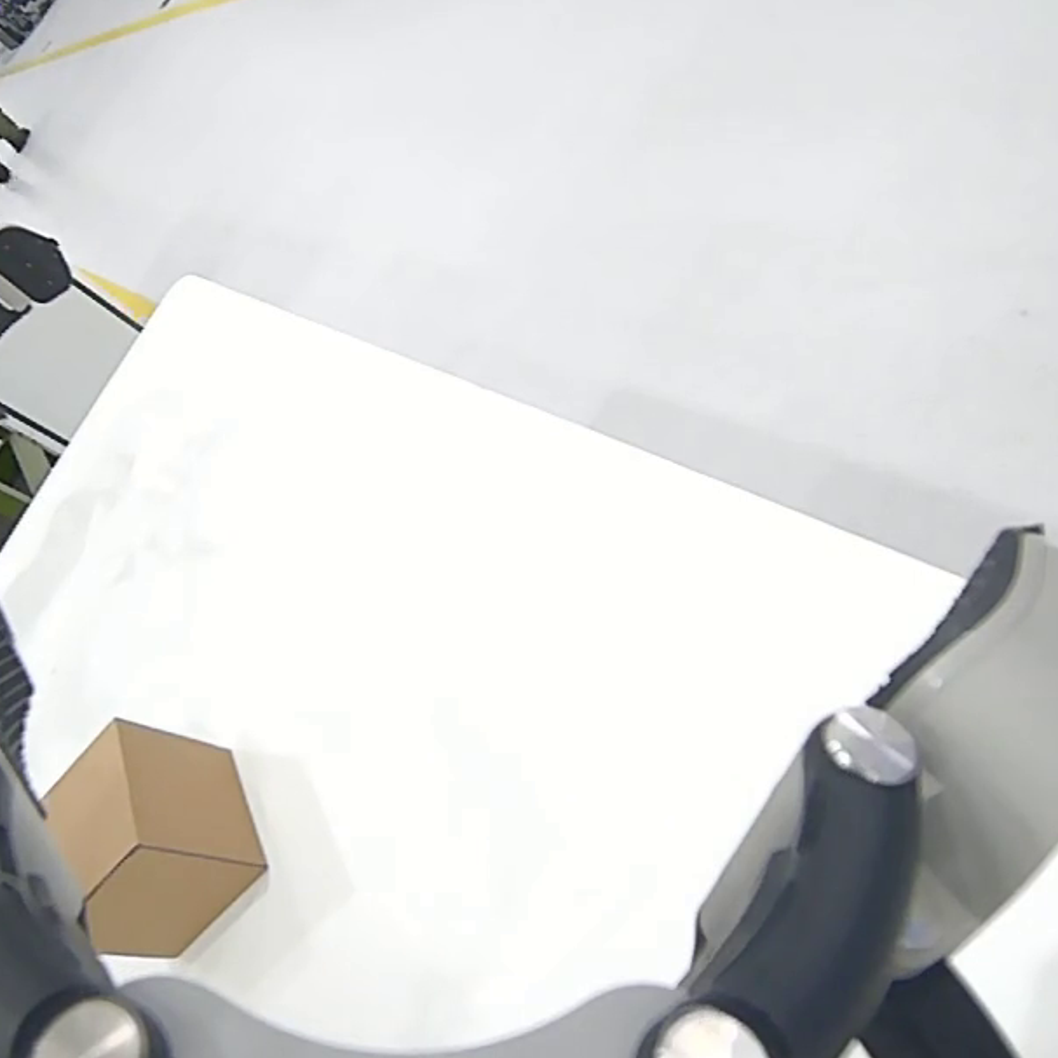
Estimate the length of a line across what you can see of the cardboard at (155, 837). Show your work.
Actual size ≈ 12.6 cm
Opposite edges: (117, 722), (191, 943)
Size in the image = √((191 - 117)² + (943 - 722)²) = 233 px
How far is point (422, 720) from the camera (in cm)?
40.8
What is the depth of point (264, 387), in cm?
62.8
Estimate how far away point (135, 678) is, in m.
0.57
